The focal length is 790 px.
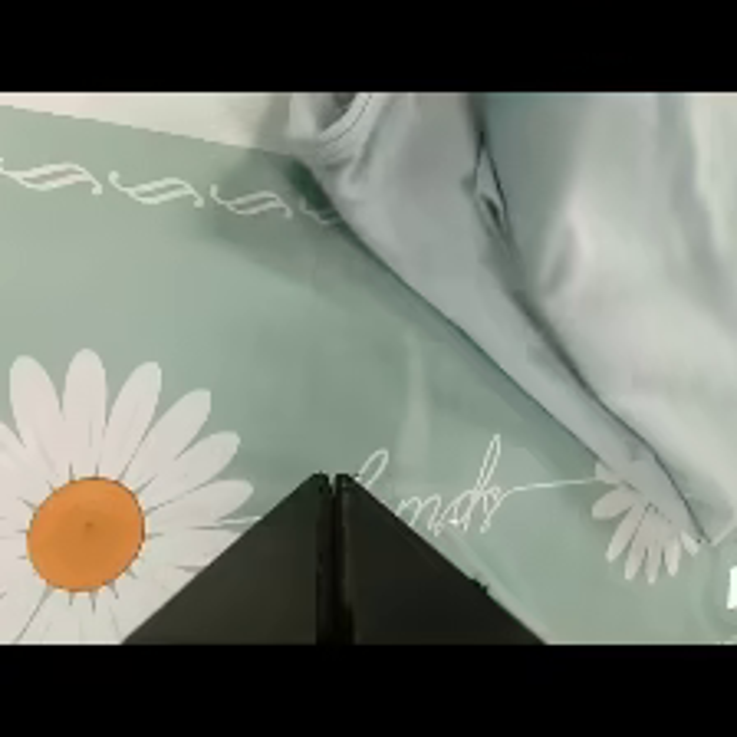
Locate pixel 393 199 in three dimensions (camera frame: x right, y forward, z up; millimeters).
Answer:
(19, 299, 69)

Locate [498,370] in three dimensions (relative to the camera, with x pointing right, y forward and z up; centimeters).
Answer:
(6.9, 35.5, 0.5)

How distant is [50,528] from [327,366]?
0.114 m

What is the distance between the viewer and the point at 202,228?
27.1cm

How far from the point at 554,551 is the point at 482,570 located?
4.9 cm

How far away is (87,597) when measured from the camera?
0.859 ft

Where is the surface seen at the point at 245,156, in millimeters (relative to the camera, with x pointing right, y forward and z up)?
(-34, 276, 79)

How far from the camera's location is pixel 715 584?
1.565ft

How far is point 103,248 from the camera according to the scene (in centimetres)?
25.3

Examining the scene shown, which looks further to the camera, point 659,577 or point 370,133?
point 659,577

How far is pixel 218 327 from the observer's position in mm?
278

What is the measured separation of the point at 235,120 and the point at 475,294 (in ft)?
0.384

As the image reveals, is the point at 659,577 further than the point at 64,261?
Yes

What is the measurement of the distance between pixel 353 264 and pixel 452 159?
56 mm

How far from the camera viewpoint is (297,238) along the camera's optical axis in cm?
29.1

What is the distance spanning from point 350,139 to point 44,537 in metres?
0.171

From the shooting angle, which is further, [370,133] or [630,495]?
[630,495]

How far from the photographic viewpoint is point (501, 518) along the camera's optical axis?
36.5 cm

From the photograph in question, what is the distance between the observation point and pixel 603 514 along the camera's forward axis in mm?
407

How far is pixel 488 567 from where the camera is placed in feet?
1.191

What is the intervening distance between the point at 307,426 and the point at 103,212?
0.107m
